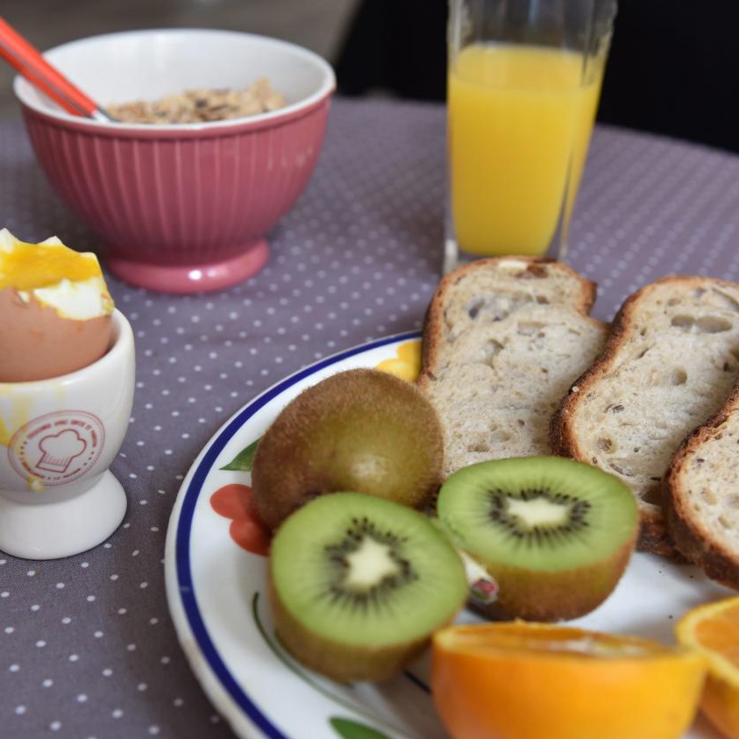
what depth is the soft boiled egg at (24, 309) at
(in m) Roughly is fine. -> approx. 0.32 metres
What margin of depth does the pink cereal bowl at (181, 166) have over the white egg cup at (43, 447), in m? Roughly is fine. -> approx. 0.13 metres
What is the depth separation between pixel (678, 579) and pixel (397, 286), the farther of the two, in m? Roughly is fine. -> approx. 0.17 metres
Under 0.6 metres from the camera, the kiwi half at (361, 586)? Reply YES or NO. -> YES
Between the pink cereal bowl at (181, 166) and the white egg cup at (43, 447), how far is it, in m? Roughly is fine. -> approx. 0.16 metres
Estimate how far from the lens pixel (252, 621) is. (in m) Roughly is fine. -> approx. 0.32 metres
